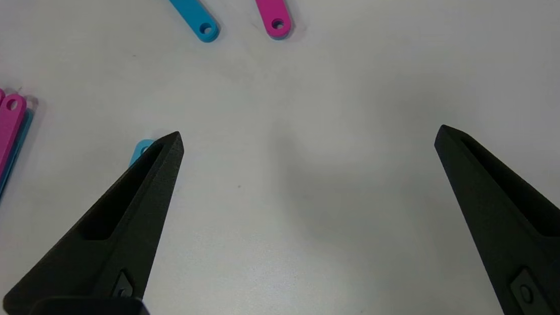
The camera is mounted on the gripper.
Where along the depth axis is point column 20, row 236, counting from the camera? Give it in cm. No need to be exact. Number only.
25
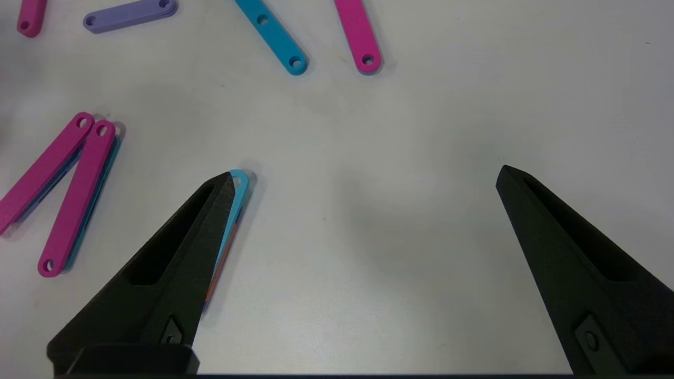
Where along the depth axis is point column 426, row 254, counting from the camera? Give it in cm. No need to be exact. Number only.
24
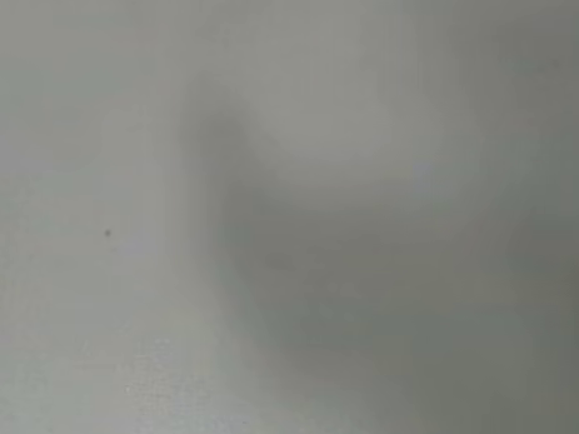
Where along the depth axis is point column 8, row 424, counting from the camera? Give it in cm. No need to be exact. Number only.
23
